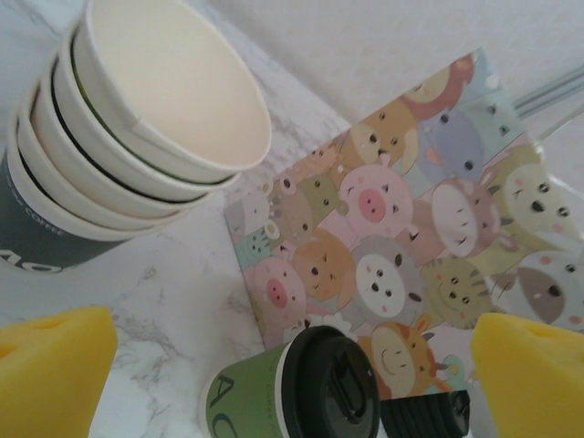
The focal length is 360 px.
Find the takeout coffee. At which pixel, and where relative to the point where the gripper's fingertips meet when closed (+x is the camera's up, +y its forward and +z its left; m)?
(306, 394), offset (-0.073, 0.111, -0.008)

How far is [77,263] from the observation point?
216 millimetres

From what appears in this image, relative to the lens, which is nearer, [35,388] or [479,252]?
[35,388]

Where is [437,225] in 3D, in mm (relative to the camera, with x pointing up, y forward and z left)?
(-6, 252, -104)

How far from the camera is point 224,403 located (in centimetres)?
25.3

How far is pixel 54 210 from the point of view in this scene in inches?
6.01

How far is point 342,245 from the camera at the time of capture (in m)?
0.299

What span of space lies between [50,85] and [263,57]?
512 mm

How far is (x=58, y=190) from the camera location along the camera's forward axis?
5.69 inches

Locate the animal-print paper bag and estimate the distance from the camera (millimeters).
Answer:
(411,245), 265 millimeters

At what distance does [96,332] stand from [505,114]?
0.242m

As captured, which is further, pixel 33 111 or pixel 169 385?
pixel 169 385

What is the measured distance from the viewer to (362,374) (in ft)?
0.790

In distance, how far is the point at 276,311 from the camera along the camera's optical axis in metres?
0.343

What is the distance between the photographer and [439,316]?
0.839ft

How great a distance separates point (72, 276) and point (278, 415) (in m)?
0.166

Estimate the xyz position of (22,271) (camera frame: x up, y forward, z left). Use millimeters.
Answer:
(-34, 223, 169)

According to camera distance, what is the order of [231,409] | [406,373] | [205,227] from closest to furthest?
1. [231,409]
2. [406,373]
3. [205,227]
